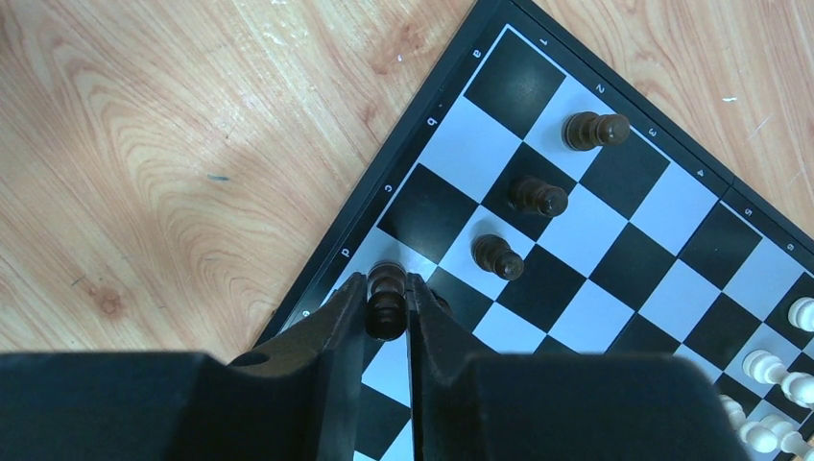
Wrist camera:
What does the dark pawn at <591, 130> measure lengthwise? roughly 26mm
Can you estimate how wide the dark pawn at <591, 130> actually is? roughly 12mm
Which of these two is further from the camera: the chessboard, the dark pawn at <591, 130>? the chessboard
